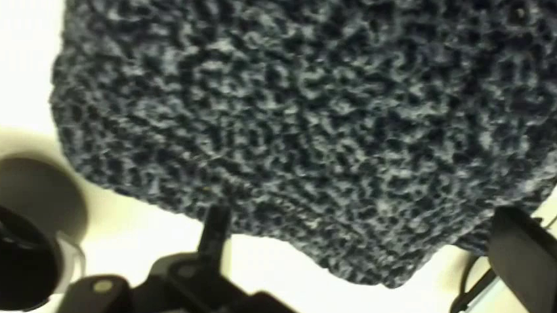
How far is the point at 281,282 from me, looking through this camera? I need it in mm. roughly 481 mm
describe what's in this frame A dark mottled gray fabric lies across a bright white surface, with black gripper parts along the bottom edge and a dark rounded object at the lower left.
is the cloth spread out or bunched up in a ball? mostly spread out
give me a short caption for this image Wrist view of speckled gray cloth on white surface
